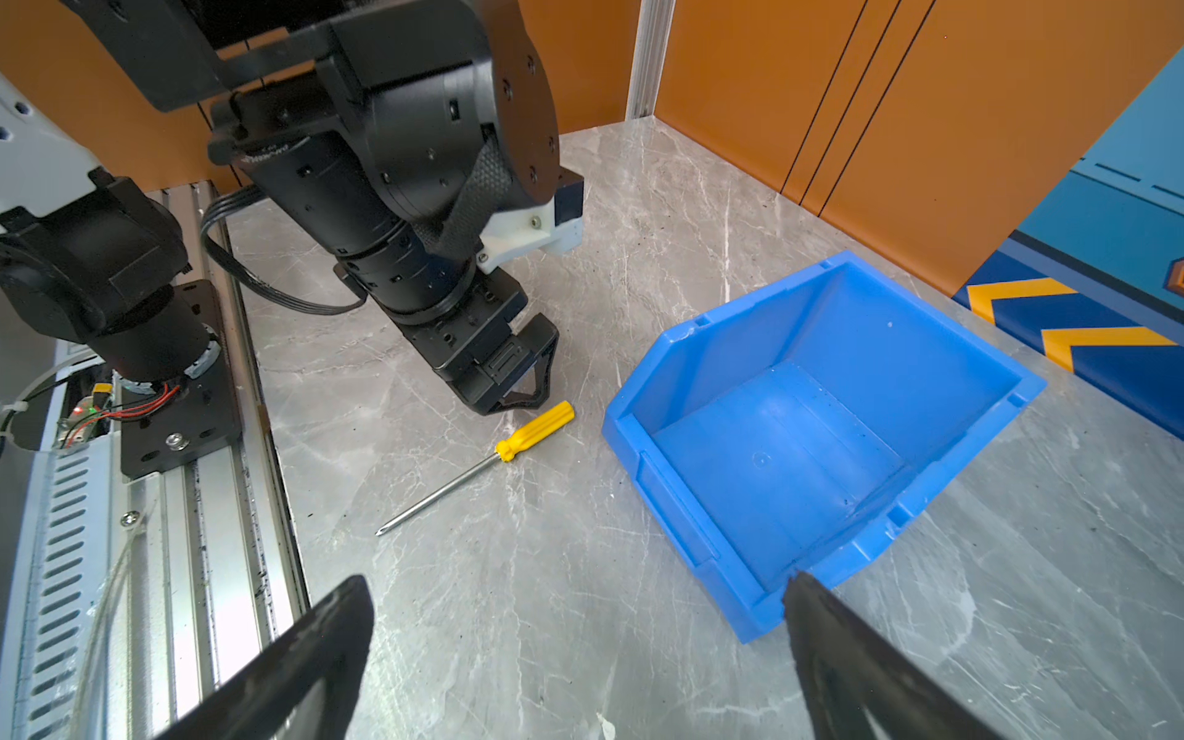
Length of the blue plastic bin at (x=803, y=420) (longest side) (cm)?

25.0 centimeters

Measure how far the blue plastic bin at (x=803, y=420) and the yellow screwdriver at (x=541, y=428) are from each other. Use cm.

23.4 centimeters

